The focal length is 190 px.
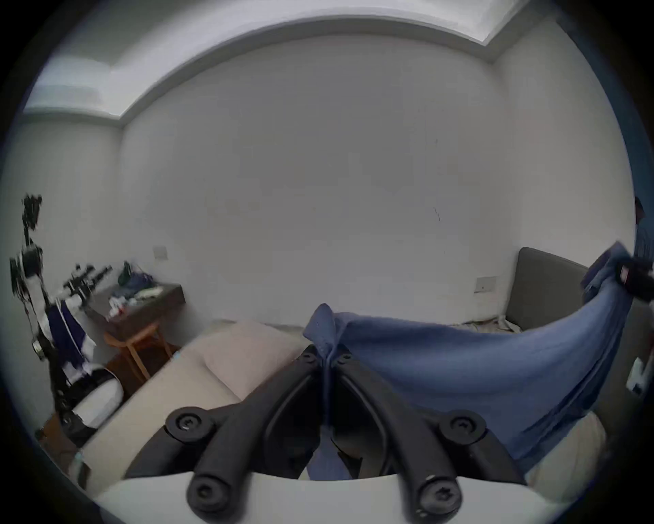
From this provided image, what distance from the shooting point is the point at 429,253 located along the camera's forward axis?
3.011 ft

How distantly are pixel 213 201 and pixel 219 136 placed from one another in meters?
0.400

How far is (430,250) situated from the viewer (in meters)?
0.913

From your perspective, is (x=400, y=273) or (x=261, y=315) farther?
(x=261, y=315)

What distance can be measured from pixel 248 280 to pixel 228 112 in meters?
1.035

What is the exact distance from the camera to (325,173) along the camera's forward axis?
0.875 m

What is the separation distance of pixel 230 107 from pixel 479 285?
6.005 feet

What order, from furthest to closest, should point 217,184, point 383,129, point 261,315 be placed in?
point 261,315 → point 217,184 → point 383,129

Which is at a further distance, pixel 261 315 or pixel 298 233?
pixel 261 315

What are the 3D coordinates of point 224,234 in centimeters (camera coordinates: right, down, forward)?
(-59.2, -16.4, 100.6)

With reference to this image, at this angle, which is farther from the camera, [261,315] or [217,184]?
[261,315]

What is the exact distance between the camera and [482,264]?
893 millimetres

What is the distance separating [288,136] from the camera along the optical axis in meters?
0.841

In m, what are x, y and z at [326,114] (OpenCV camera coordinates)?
(-0.005, -0.749, 0.794)

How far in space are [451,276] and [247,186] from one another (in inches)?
47.82

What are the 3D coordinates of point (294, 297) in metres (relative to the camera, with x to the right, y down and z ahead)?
(-0.181, 0.196, 1.056)

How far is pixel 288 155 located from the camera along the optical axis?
2.846 feet

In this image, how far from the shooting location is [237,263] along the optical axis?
104.2cm

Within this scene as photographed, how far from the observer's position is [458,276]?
0.927 metres

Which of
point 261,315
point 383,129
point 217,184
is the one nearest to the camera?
point 383,129

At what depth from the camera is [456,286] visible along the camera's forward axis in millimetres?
943

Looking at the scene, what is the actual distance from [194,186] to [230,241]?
0.442 meters

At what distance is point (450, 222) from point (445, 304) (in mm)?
467
